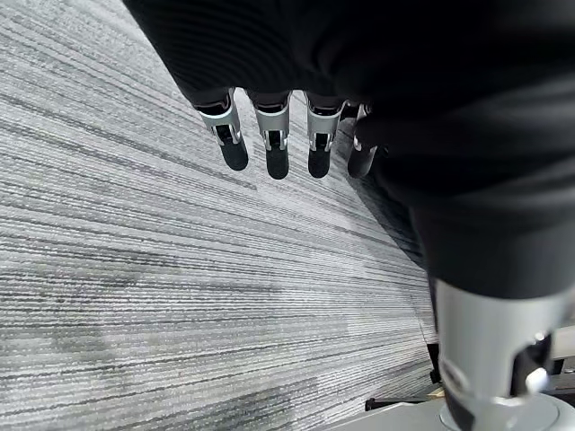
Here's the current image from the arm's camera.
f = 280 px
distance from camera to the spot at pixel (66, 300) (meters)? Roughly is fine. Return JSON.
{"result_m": 0.24}
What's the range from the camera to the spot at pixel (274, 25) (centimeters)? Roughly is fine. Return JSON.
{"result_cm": 7}
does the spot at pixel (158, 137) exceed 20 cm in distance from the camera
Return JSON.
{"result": true}
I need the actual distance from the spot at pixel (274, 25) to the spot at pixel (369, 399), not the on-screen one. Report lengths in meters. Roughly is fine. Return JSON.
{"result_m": 0.53}
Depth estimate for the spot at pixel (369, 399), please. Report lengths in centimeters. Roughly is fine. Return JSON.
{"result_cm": 46}
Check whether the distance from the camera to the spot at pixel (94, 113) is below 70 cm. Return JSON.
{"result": true}
